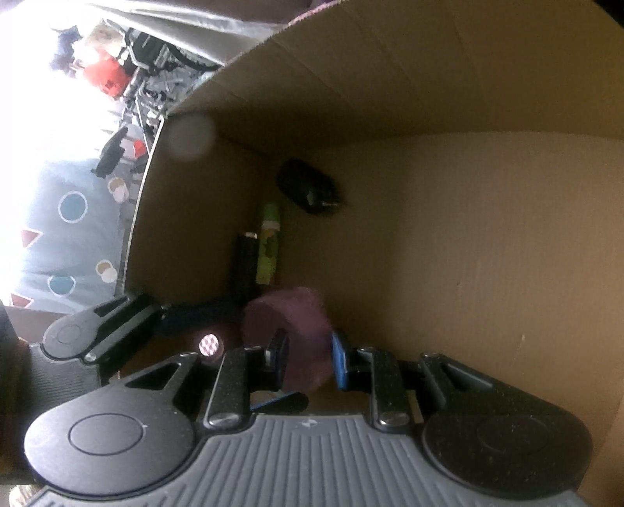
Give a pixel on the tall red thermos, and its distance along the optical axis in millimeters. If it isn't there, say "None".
None
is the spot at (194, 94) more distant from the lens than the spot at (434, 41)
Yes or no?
yes
